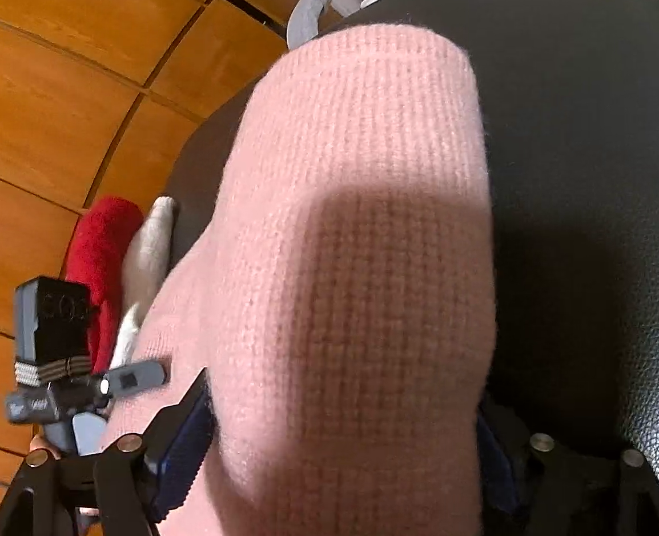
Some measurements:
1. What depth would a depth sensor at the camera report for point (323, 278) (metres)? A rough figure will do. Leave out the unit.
0.08
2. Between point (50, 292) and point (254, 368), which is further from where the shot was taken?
point (50, 292)
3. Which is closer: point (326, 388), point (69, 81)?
point (326, 388)
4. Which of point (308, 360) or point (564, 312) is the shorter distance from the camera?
point (308, 360)
